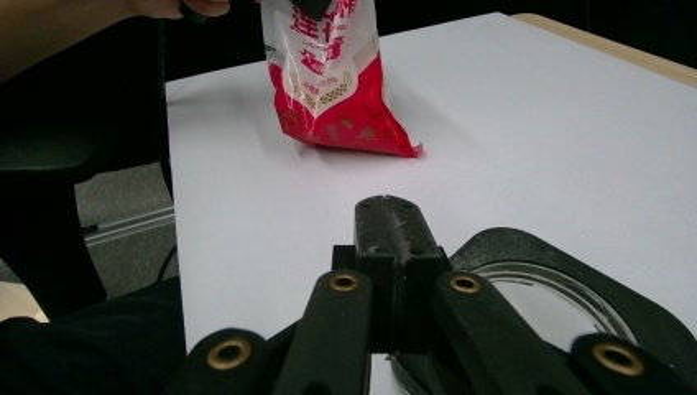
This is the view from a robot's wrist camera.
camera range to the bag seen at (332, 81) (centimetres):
26.9
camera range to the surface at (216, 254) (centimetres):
24.4
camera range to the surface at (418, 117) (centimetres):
35.3
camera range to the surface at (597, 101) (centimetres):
35.5
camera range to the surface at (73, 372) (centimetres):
26.0
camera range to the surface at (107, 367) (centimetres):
26.5
